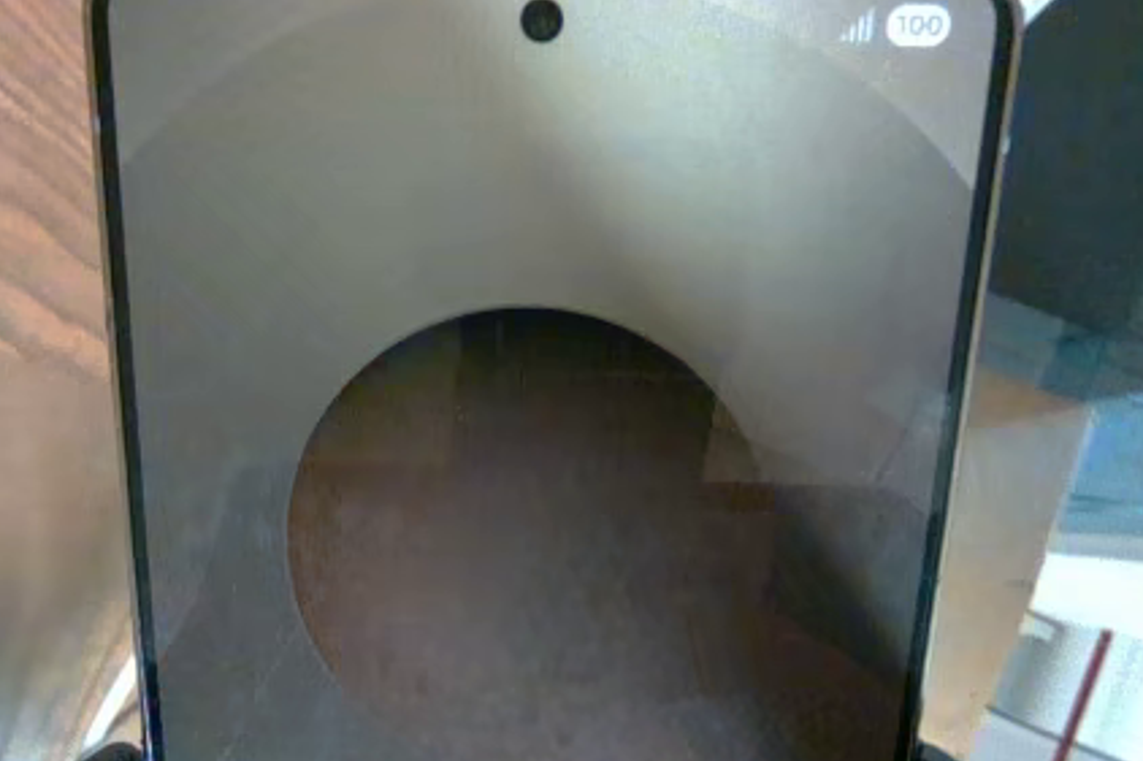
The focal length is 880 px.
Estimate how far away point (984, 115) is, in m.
0.074
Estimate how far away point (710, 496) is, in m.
0.083
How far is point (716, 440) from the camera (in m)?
0.082
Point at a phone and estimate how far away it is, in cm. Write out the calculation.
Location: (548, 242)
Endpoints: (131, 482), (946, 482)
Size in pixels = 946 − 131 = 815 px
Actual size ≈ 7.7 cm
Depth = focal length × actual size / size in pixels = 880 × 7.7 / 815 = 8.3 cm
